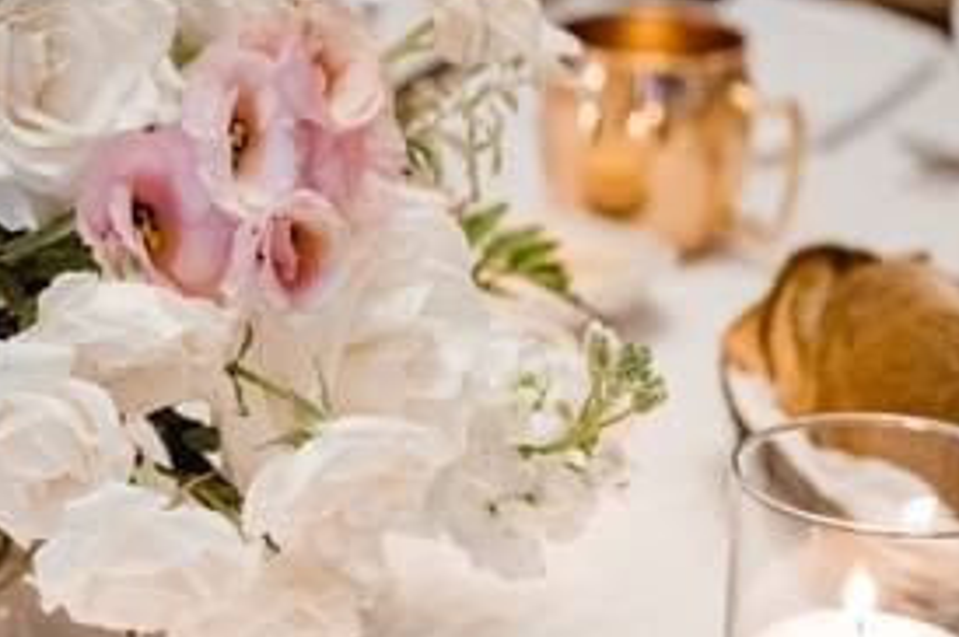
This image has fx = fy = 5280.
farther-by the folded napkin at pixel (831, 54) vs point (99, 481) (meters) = 0.72
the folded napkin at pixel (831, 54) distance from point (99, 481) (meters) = 0.81
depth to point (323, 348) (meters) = 1.56
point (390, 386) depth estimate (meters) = 1.56
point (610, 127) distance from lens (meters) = 2.02
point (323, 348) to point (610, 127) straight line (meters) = 0.49
